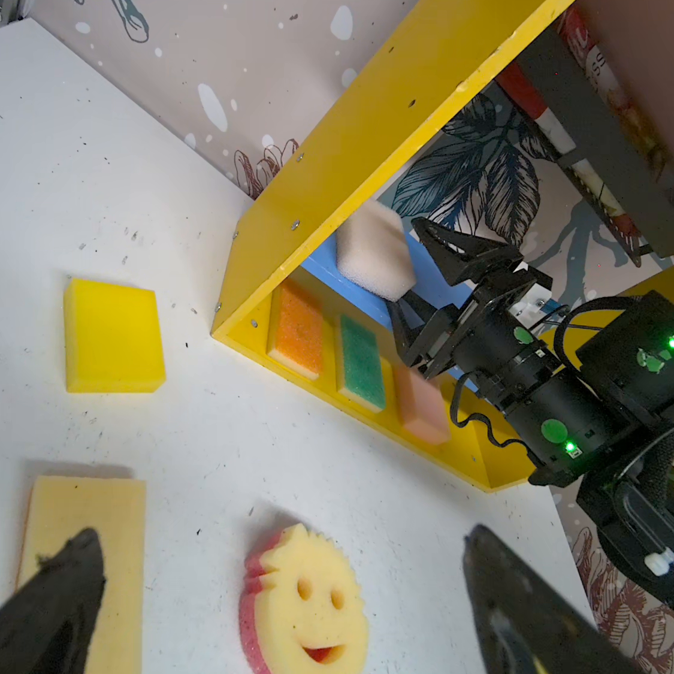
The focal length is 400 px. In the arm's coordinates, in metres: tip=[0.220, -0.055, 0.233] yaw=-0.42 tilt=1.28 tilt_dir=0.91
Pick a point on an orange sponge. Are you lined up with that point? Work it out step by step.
Orange sponge: pixel (298, 320)
Where the gripper would land, going straight down: (21, 641)
Gap right in the image ≈ 0.183 m
Gap up in the image ≈ 0.293 m
Image right, in the arm's axes = (cos(yaw), sin(yaw)) = (cos(-0.42), sin(-0.42)) = (0.913, -0.408)
Image up, in the arm's axes = (-sin(yaw), cos(yaw)) = (0.408, 0.913)
Move = gap right · image right + gap up · image up = 0.183 · (0.913, -0.408) + 0.293 · (0.408, 0.913) = (0.287, 0.193) m
New position = tip + move = (0.220, -0.055) + (0.287, 0.193) = (0.507, 0.138) m
Length of the move = √(0.287² + 0.193²) = 0.346 m
Lined up (within 0.02 m)? 0.346 ≥ 0.02, so no
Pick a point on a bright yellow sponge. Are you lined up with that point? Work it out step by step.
Bright yellow sponge: pixel (114, 353)
Where the gripper would land, going straight down: (21, 641)
Gap right in the image ≈ -0.004 m
Gap up in the image ≈ 0.168 m
Image right, in the arm's axes = (cos(yaw), sin(yaw)) = (cos(-0.42), sin(-0.42)) = (0.913, -0.408)
Image up, in the arm's axes = (-sin(yaw), cos(yaw)) = (0.408, 0.913)
Move = gap right · image right + gap up · image up = -0.004 · (0.913, -0.408) + 0.168 · (0.408, 0.913) = (0.065, 0.155) m
New position = tip + move = (0.220, -0.055) + (0.065, 0.155) = (0.285, 0.100) m
Length of the move = √(0.065² + 0.155²) = 0.168 m
Lined up (within 0.02 m)? 0.168 ≥ 0.02, so no
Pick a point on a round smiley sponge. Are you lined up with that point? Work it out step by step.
Round smiley sponge: pixel (302, 604)
Where the gripper would land, going straight down: (21, 641)
Gap right in the image ≈ 0.175 m
Gap up in the image ≈ 0.025 m
Image right, in the arm's axes = (cos(yaw), sin(yaw)) = (cos(-0.42), sin(-0.42)) = (0.913, -0.408)
Image up, in the arm's axes = (-sin(yaw), cos(yaw)) = (0.408, 0.913)
Move = gap right · image right + gap up · image up = 0.175 · (0.913, -0.408) + 0.025 · (0.408, 0.913) = (0.170, -0.049) m
New position = tip + move = (0.220, -0.055) + (0.170, -0.049) = (0.390, -0.104) m
Length of the move = √(0.170² + (-0.049)²) = 0.177 m
Lined up (within 0.02 m)? 0.177 ≥ 0.02, so no
